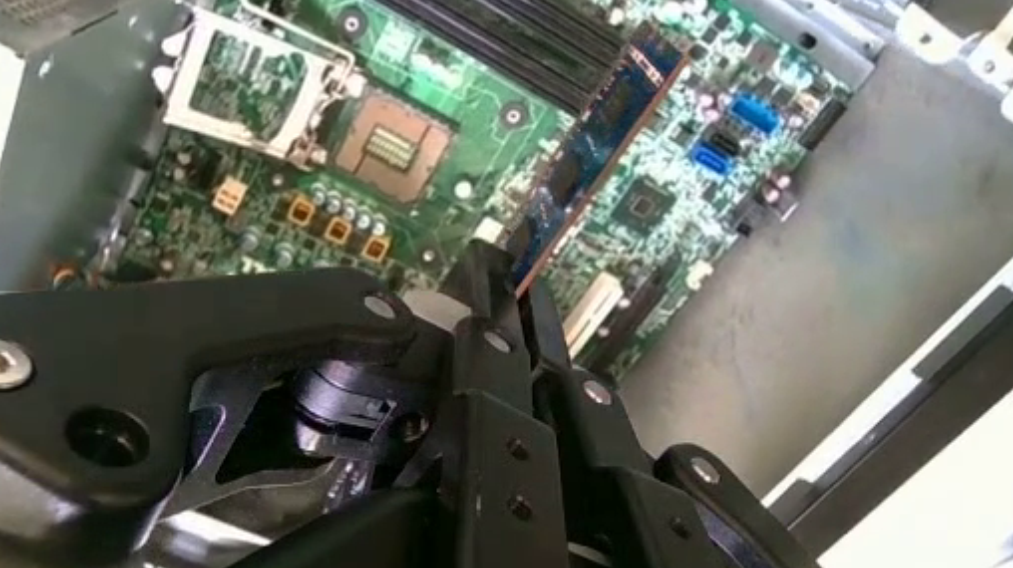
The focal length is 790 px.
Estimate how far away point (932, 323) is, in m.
0.246
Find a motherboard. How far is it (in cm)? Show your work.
Pixel: (399, 54)
Edge pixels: (174, 38), (803, 158)
Size in pixels = √((803 - 174)² + (158 - 38)²) = 640 px
Actual size ≈ 26.1 cm
Depth = focal length × actual size / size in pixels = 790 × 26.1 / 640 = 32.2 cm
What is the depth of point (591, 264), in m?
0.369
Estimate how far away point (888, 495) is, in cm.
23.3
